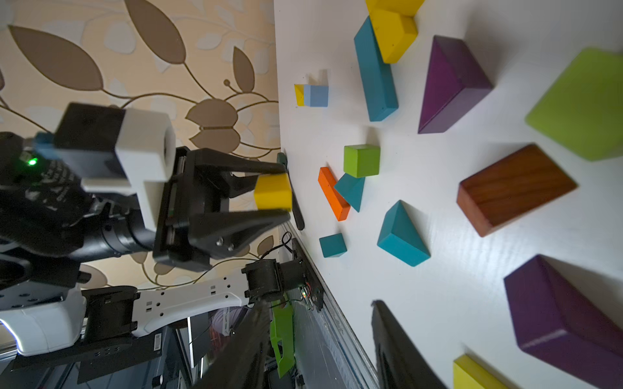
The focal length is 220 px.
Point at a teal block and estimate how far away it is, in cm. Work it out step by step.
Position in the image: (401, 242)
Opposite edges: (380, 247), (415, 228)
Size in pixels = √((415 − 380)² + (247 − 228)²) = 40 px
Real size ≈ 3.6 cm
Distance = focal length × real size ÷ size in pixels = 220 × 3.6 ÷ 40 = 19.8 cm
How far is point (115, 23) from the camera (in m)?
0.51
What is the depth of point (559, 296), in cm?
10.5
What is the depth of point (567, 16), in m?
0.10
